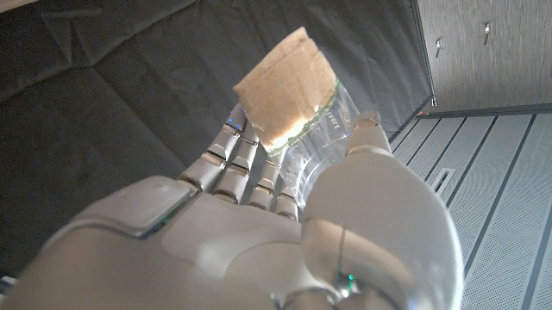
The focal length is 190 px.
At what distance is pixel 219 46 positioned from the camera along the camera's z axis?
519mm

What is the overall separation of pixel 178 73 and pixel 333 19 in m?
0.561

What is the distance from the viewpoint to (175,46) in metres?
0.471

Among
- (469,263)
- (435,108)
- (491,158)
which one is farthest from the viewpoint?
(435,108)

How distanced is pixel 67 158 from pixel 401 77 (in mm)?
1216

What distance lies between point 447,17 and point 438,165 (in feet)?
3.685

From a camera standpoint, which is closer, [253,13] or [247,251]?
[247,251]

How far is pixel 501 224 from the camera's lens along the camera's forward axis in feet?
3.490

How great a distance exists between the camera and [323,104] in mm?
110

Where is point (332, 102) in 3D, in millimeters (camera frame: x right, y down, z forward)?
(31, -32, 111)

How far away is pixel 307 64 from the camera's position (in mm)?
106

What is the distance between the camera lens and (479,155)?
145.6 centimetres

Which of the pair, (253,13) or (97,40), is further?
(253,13)

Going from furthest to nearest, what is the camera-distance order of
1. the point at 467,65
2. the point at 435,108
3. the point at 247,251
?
the point at 435,108, the point at 467,65, the point at 247,251

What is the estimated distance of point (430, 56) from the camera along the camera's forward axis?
1793mm

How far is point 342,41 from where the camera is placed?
72.3 cm

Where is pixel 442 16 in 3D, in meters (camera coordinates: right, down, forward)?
(1.350, -1.107, 1.581)

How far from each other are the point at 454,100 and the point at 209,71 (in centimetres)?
235.3

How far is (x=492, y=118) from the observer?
1.658 meters

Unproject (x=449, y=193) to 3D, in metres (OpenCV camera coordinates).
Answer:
(1.208, 0.207, 1.357)

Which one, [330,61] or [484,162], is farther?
[484,162]

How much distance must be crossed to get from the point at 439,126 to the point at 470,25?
0.796 m
